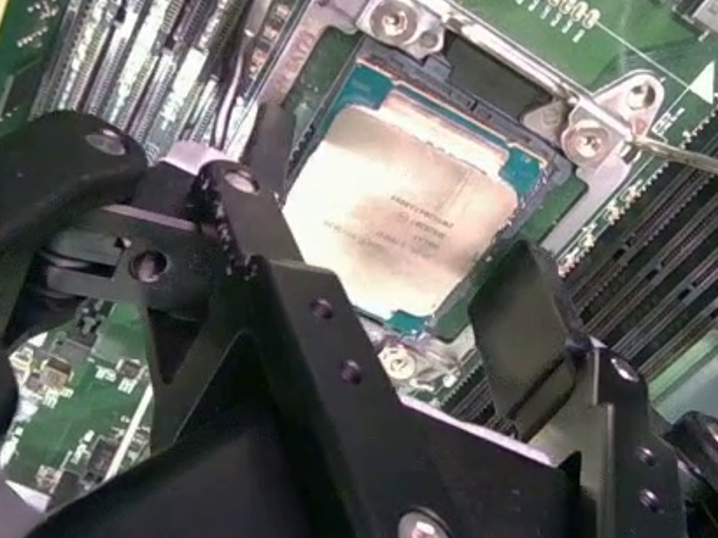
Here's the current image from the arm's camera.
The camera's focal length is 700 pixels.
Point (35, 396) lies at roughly 19.2 centimeters from the camera.
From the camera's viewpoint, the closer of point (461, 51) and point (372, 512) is point (372, 512).
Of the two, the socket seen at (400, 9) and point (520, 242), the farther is point (520, 242).
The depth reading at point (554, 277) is 14.2 centimeters.
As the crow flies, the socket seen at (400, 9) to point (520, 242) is 5.6 centimeters.
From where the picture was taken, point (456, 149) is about 14.0 centimeters away.
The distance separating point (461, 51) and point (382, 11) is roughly 1.8 centimeters.
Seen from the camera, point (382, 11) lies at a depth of 12.7 centimeters.
